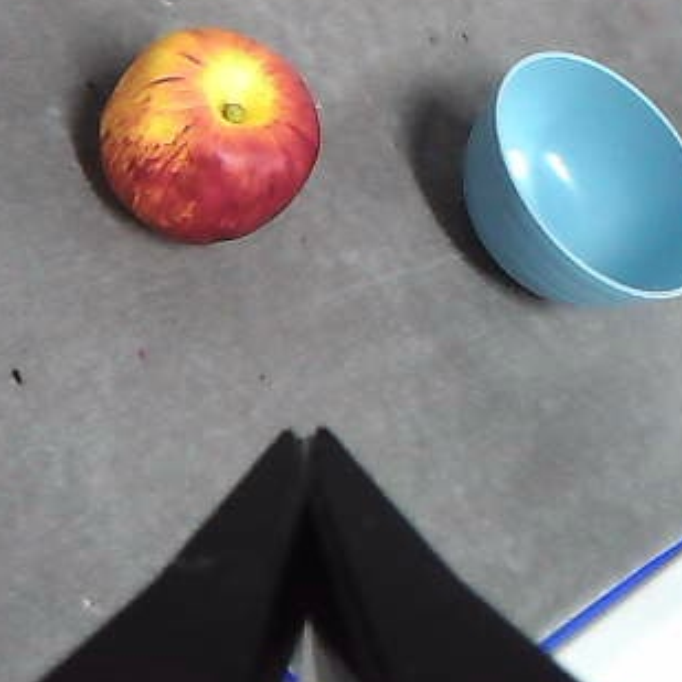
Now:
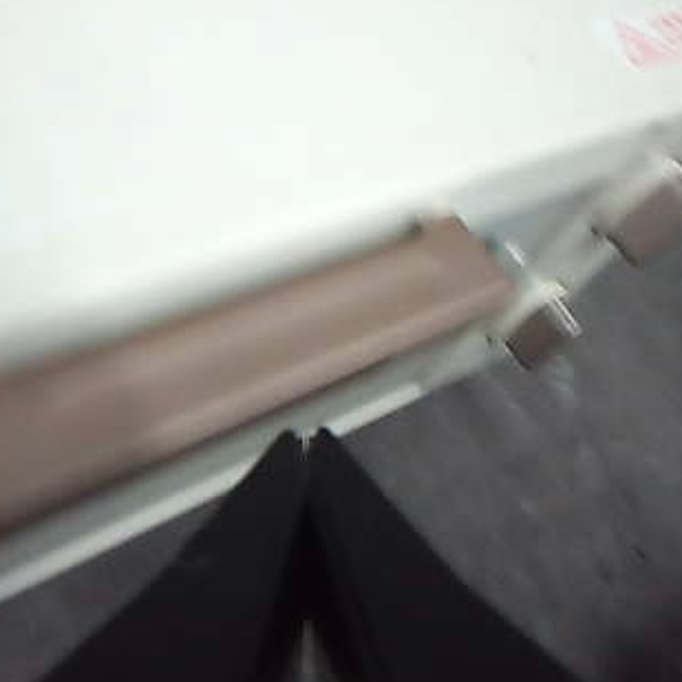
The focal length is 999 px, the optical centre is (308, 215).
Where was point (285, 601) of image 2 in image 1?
on the gripper
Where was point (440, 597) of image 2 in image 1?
on the gripper
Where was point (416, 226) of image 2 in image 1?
out of view
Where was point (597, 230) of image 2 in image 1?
out of view
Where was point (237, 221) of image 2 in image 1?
out of view
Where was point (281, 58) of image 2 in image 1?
out of view
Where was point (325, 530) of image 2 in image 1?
on the gripper
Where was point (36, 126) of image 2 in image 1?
out of view
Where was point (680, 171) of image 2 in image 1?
out of view
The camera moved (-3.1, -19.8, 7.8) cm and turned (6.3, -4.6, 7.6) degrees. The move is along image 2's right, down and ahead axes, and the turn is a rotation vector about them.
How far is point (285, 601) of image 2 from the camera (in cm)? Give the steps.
Same point in image 1: it moves with the camera, so can't triangulate
Depth ≈ 10.0 cm
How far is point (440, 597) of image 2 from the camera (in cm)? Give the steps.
Same point in image 1: it moves with the camera, so can't triangulate
Depth ≈ 8.0 cm
